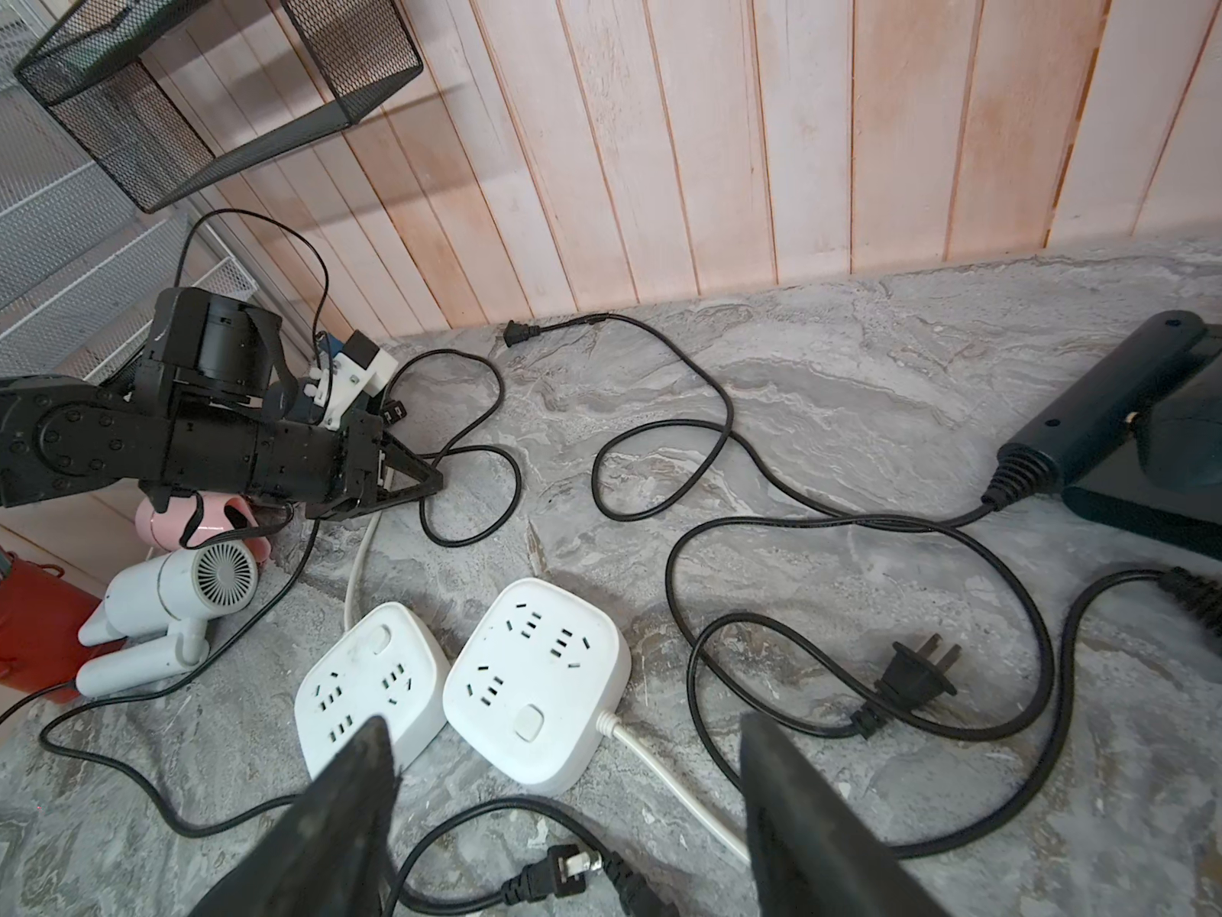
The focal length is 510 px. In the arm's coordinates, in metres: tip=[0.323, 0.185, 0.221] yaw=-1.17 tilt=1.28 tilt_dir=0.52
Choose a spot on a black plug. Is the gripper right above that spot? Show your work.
Black plug: at (551, 876)
Spot straight below the gripper: (749, 904)
Gap right in the picture: about -0.090 m
Gap up in the picture: about 0.011 m
Picture right, in the arm's axes = (cos(yaw), sin(yaw)) = (cos(-1.17), sin(-1.17)) = (0.390, -0.921)
Picture up, in the arm's axes = (-sin(yaw), cos(yaw)) = (0.921, 0.390)
Move = gap right * picture right + gap up * picture up = -0.090 * (0.390, -0.921) + 0.011 * (0.921, 0.390) = (-0.025, 0.087) m
Goal = tip + move = (0.323, 0.185) + (-0.025, 0.087) = (0.298, 0.272) m
Length of the move = sqrt((-0.025)^2 + 0.087^2) = 0.091 m
Lined up (within 0.02 m)? 0.091 >= 0.02, so no
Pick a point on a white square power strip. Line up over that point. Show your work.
White square power strip: at (541, 670)
Spot straight below the gripper: (749, 904)
Gap right in the picture: about -0.093 m
Gap up in the picture: about 0.100 m
Picture right, in the arm's axes = (cos(yaw), sin(yaw)) = (cos(-1.17), sin(-1.17)) = (0.390, -0.921)
Picture up, in the arm's axes = (-sin(yaw), cos(yaw)) = (0.921, 0.390)
Move = gap right * picture right + gap up * picture up = -0.093 * (0.390, -0.921) + 0.100 * (0.921, 0.390) = (0.056, 0.125) m
Goal = tip + move = (0.323, 0.185) + (0.056, 0.125) = (0.379, 0.310) m
Length of the move = sqrt(0.056^2 + 0.125^2) = 0.137 m
Lined up before moving (within 0.02 m)? 0.137 >= 0.02, so no
